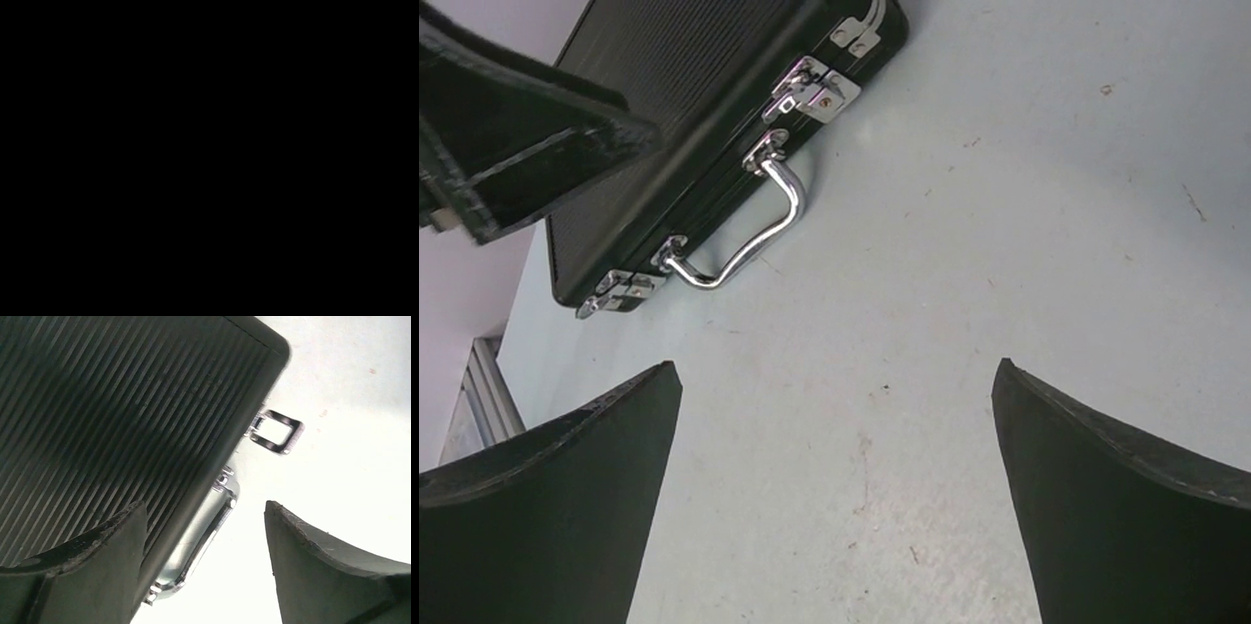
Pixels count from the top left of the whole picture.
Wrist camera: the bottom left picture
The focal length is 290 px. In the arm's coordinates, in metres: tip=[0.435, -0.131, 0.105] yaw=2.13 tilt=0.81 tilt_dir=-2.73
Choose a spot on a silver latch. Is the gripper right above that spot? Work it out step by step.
Silver latch: pixel (277, 432)
Going straight down, the gripper lands at: (198, 497)
Offset right in the image ≈ 0.076 m
Offset up in the image ≈ 0.044 m
Image right, in the arm's axes = (cos(yaw), sin(yaw)) = (cos(2.13), sin(2.13)) = (-0.531, 0.848)
Image up, in the arm's axes = (-sin(yaw), cos(yaw)) = (-0.848, -0.531)
Move = offset right × image right + offset up × image up = 0.076 × (-0.531, 0.848) + 0.044 × (-0.848, -0.531) = (-0.078, 0.041) m
Goal = tip + move = (0.435, -0.131) + (-0.078, 0.041) = (0.357, -0.090) m
Distance to move = √((-0.078)² + 0.041²) = 0.088 m
Lined up (within 0.02 m)? 0.088 ≥ 0.02, so no
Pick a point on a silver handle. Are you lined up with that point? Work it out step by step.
Silver handle: pixel (203, 538)
Going straight down, the gripper lands at: (198, 497)
Offset right in the image ≈ 0.012 m
Offset up in the image ≈ -0.045 m
Image right, in the arm's axes = (cos(yaw), sin(yaw)) = (cos(2.13), sin(2.13)) = (-0.531, 0.848)
Image up, in the arm's axes = (-sin(yaw), cos(yaw)) = (-0.848, -0.531)
Move = offset right × image right + offset up × image up = 0.012 × (-0.531, 0.848) + (-0.045) × (-0.848, -0.531) = (0.032, 0.034) m
Goal = tip + move = (0.435, -0.131) + (0.032, 0.034) = (0.467, -0.097) m
Distance to move = √(0.032² + 0.034²) = 0.047 m
Lined up (within 0.02 m)? 0.047 ≥ 0.02, so no
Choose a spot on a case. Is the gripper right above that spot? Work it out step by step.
Case: pixel (91, 412)
Going straight down, the gripper lands at: (198, 497)
Offset right in the image ≈ -0.062 m
Offset up in the image ≈ 0.052 m
Image right, in the arm's axes = (cos(yaw), sin(yaw)) = (cos(2.13), sin(2.13)) = (-0.531, 0.848)
Image up, in the arm's axes = (-sin(yaw), cos(yaw)) = (-0.848, -0.531)
Move = offset right × image right + offset up × image up = -0.062 × (-0.531, 0.848) + 0.052 × (-0.848, -0.531) = (-0.011, -0.080) m
Goal = tip + move = (0.435, -0.131) + (-0.011, -0.080) = (0.424, -0.211) m
Distance to move = √((-0.011)² + (-0.080)²) = 0.081 m
Lined up (within 0.02 m)? 0.081 ≥ 0.02, so no
